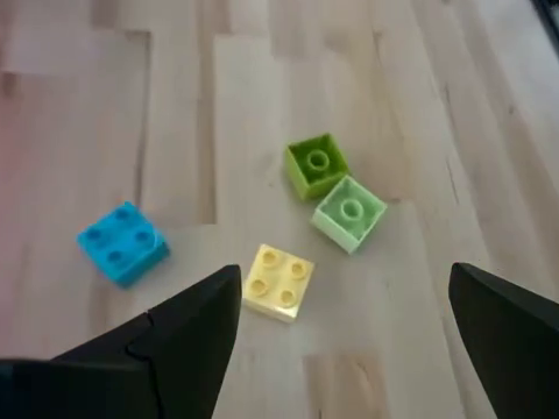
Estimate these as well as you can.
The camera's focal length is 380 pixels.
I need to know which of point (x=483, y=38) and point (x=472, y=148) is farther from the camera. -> Point (x=483, y=38) is the farther one.
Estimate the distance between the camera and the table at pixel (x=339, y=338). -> Around 21.0 cm.
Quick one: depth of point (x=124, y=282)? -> Looks like 20.3 cm.
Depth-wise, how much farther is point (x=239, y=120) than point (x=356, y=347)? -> Approximately 5.4 cm.
